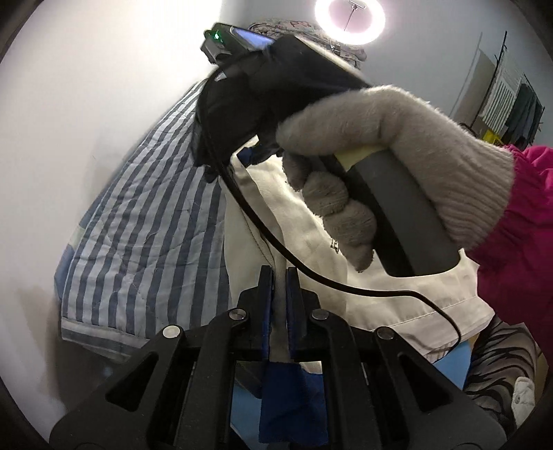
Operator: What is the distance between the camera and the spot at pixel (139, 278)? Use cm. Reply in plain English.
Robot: Roughly 15.7 cm from the viewpoint.
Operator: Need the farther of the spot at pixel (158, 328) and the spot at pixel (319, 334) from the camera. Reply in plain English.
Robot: It's the spot at pixel (158, 328).
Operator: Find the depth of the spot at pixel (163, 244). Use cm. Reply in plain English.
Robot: Approximately 18.3 cm.
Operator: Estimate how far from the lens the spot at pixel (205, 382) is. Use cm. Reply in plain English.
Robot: About 4.4 cm from the camera.
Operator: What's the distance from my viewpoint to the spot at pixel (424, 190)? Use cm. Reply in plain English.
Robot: It's about 6.9 cm away.
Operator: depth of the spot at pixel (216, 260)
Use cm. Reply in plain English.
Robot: Around 18.5 cm.
